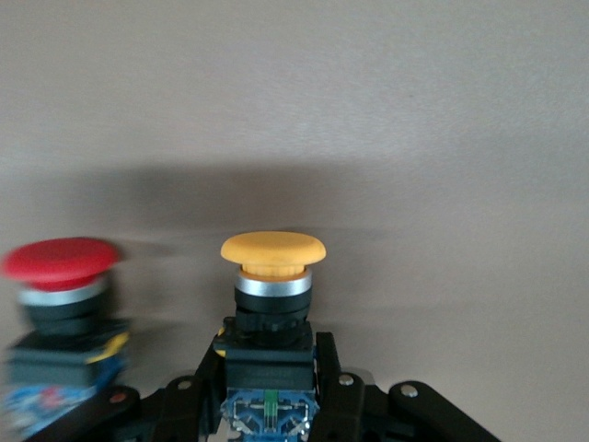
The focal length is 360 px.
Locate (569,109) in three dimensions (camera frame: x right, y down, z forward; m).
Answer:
(0.119, -0.050, 0.154)

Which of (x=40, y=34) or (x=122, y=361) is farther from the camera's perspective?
(x=122, y=361)

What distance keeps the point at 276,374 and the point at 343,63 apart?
127 mm

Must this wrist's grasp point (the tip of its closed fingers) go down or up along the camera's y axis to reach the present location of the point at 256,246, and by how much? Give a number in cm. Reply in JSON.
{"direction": "up", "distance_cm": 5.1}

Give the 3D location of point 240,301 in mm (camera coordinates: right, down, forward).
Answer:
(-21, 30, 135)

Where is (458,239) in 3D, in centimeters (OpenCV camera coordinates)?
(7.5, 0.8, 16.4)

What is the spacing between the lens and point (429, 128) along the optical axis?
0.15 m

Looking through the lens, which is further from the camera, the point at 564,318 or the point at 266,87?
the point at 564,318

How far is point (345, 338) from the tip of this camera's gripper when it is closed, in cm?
3.5

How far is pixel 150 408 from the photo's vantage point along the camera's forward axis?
111 millimetres

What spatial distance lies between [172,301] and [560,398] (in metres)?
0.20

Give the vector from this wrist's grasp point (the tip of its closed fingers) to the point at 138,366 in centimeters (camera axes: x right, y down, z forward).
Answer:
(-6.6, 1.1, 0.9)

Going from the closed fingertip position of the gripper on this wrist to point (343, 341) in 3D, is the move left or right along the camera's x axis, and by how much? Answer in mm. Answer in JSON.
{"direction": "right", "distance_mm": 34}

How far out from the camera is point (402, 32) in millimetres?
147

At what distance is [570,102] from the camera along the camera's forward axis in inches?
6.06

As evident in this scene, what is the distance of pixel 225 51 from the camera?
14.7 cm

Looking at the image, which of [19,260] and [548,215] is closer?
[19,260]

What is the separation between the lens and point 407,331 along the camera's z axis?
0.562 feet

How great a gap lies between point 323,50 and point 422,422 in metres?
0.14

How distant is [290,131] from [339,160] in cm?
2.5

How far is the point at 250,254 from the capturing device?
133mm

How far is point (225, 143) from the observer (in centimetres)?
15.4

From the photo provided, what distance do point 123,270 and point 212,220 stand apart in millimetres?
48

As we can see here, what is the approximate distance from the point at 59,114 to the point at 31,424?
13.1 cm

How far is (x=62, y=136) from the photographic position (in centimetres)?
15.2
